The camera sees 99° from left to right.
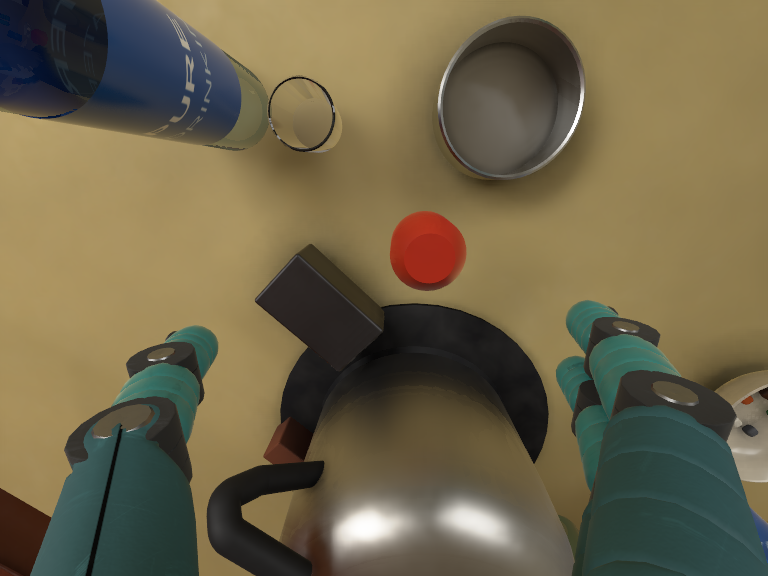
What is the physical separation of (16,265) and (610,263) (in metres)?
0.582

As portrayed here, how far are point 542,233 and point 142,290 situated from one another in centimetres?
39.6

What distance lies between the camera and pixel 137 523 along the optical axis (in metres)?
0.052

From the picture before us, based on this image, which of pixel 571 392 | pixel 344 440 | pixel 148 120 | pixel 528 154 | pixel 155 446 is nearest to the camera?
pixel 155 446

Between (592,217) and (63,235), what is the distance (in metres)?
0.499

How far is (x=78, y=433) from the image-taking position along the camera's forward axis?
7.0cm

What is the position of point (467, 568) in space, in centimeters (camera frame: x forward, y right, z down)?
(17.1, 4.4, 14.7)

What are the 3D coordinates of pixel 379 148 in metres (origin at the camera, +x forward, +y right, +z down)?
(0.282, -0.004, -0.120)

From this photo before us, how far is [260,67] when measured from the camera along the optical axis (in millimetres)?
266

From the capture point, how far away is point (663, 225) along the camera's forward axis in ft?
0.964

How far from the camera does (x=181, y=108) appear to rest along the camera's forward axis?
0.557ft

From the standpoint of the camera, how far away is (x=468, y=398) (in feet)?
0.884

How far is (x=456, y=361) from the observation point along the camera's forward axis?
1.073 ft

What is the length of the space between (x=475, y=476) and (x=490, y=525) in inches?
0.96

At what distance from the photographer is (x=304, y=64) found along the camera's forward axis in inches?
10.39

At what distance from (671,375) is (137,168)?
38.3 cm

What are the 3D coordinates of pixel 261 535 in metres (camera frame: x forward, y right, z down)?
(0.166, -0.062, 0.126)

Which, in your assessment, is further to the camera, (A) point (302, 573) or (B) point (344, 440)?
(B) point (344, 440)

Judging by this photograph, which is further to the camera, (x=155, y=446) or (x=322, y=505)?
(x=322, y=505)

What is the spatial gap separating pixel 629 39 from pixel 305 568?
0.415 m

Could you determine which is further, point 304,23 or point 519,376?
point 519,376

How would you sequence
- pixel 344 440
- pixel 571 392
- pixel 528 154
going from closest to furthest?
pixel 571 392
pixel 344 440
pixel 528 154

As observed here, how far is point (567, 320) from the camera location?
11.9cm
